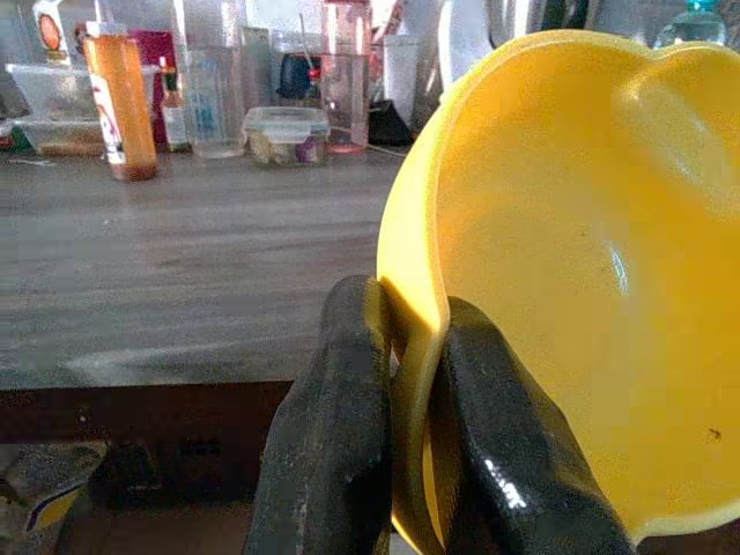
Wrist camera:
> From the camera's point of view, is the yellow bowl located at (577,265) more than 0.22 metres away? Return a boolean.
false
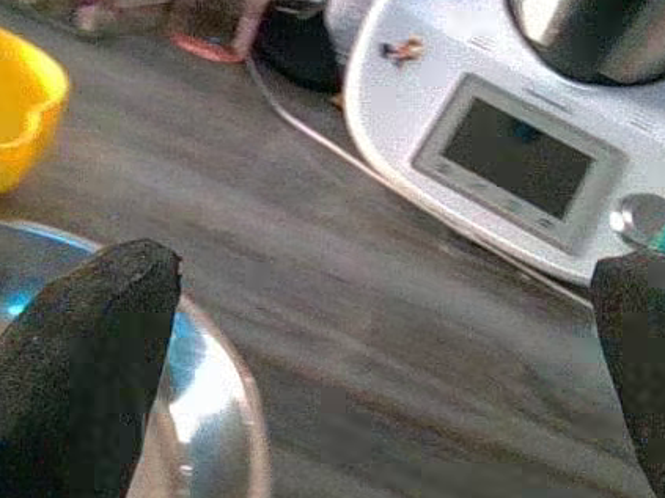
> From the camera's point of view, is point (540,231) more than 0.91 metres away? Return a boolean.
false
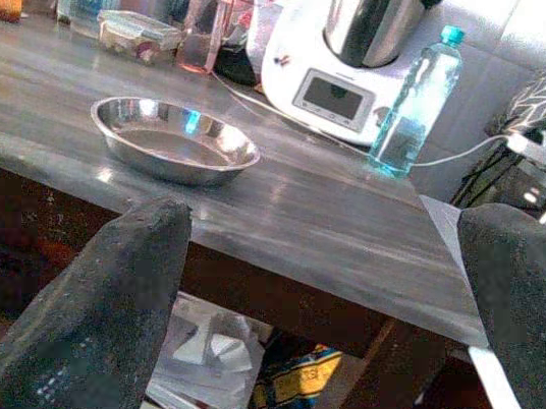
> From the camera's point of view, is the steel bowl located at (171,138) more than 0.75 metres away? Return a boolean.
false
